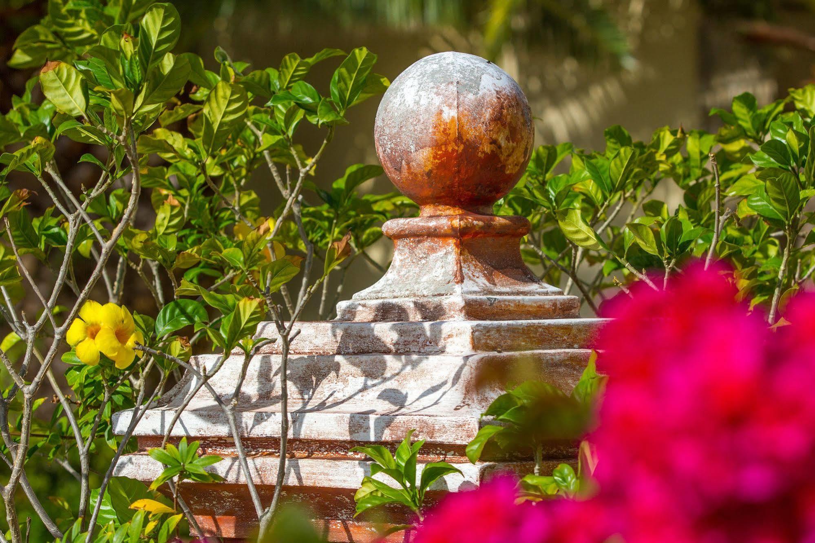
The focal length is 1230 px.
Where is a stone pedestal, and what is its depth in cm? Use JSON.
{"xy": [396, 323], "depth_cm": 130.4}
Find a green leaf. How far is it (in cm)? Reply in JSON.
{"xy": [222, 113], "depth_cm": 134.3}
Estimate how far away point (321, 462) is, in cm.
124.1
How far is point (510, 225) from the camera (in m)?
1.384
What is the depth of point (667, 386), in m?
0.695
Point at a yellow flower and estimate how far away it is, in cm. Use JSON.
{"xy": [104, 334], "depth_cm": 128.8}
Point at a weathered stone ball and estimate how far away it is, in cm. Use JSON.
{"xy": [454, 133], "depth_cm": 134.2}
